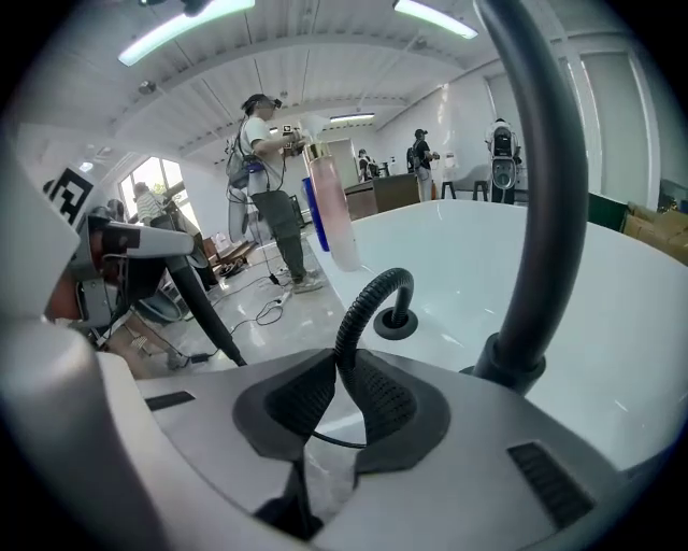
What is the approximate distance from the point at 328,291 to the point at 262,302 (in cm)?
65.3

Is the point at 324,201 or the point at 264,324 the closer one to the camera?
the point at 324,201

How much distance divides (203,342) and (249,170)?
4.694 ft

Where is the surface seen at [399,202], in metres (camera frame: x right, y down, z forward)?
(0.485, -0.597, 1.375)

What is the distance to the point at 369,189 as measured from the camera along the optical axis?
53.48 inches

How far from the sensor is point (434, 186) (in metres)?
3.59

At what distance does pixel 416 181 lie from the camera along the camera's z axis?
1367 mm

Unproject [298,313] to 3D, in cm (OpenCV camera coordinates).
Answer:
(-34.8, 32.9, 115.1)

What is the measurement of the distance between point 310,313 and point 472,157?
3.92 metres

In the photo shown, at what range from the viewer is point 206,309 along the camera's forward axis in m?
0.17

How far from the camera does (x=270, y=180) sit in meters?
1.02

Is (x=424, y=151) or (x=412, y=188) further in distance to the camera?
(x=424, y=151)

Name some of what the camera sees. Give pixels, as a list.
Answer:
- holder (395,320)
- ribbed hose (366,306)

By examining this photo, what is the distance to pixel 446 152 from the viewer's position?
111.10 inches

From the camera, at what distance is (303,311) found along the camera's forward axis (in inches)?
45.69

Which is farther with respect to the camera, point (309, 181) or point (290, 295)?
point (290, 295)

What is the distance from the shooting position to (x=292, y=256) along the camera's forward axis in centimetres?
132.8

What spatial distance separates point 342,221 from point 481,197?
3296 mm
